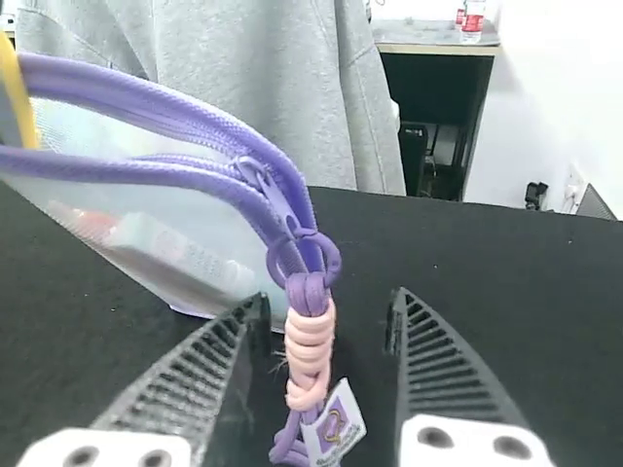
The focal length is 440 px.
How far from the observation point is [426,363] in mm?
95

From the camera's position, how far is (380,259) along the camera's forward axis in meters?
0.344

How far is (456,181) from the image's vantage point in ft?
4.868

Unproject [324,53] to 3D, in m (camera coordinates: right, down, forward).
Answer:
(0.007, -0.204, 0.499)

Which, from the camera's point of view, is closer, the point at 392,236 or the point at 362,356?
the point at 362,356

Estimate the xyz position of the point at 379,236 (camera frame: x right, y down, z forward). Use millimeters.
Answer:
(51, 3, 369)

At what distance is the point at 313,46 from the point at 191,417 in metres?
0.484

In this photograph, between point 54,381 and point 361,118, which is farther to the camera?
point 361,118

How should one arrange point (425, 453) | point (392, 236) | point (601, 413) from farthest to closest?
point (392, 236)
point (601, 413)
point (425, 453)

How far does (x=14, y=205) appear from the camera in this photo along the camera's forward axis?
43.1 centimetres

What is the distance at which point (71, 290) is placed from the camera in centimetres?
32.4

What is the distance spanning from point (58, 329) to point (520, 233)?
353mm

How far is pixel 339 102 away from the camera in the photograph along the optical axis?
0.520m

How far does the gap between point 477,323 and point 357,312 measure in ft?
0.256

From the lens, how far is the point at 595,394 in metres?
0.242

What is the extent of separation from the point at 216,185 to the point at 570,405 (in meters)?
0.230

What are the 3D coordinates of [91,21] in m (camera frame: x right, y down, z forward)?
(-0.285, -0.266, 0.550)

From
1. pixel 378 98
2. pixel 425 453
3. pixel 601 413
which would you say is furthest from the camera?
pixel 378 98

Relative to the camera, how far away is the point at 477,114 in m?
1.400

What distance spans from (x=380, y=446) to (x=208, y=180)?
0.175 meters

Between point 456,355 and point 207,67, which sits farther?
point 207,67

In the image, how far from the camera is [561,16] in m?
1.105
